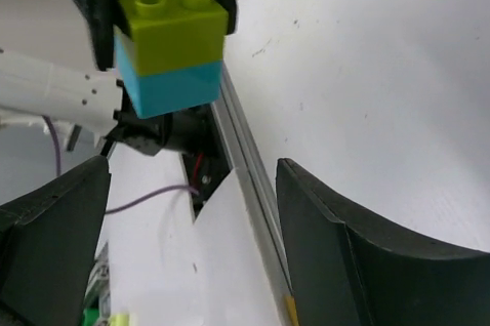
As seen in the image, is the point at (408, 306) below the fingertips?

Yep.

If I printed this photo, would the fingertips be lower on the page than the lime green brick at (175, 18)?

Yep.

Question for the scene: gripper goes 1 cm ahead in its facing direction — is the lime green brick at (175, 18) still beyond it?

yep

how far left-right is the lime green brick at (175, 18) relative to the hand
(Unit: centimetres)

Something like 0.4 cm to the left.

